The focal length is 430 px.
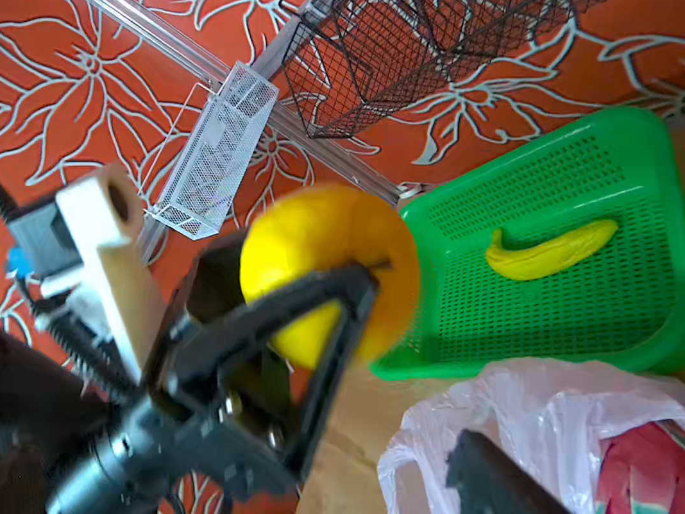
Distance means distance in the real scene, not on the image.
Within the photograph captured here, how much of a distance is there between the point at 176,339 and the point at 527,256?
0.498 m

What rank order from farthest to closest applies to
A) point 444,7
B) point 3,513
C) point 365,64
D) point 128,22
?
point 128,22
point 365,64
point 444,7
point 3,513

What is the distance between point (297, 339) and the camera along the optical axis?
16.9 centimetres

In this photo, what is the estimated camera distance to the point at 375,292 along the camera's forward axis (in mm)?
162

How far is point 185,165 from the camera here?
1.921 ft

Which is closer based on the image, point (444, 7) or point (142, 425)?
point (142, 425)

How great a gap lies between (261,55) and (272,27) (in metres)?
0.063

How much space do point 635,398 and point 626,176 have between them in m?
0.368

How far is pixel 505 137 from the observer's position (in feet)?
2.338

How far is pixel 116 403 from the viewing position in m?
0.181

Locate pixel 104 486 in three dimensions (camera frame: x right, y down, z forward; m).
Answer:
(-0.110, 0.099, 0.189)

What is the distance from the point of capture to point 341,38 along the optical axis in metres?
0.593

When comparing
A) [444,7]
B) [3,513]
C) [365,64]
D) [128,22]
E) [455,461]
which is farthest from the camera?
[128,22]

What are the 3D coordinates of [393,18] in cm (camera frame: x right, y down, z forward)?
(6.1, -28.8, 55.2)

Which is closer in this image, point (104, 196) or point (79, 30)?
point (104, 196)

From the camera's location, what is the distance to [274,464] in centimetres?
16.5

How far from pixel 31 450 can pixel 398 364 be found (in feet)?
1.888

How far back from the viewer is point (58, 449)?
19.2cm

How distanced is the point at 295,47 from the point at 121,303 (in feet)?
1.806

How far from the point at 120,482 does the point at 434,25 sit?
559 mm

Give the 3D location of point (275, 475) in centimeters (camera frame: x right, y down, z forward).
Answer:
(-2.7, 7.6, 16.9)

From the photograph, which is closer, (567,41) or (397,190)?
(567,41)

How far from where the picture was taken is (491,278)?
0.660 meters
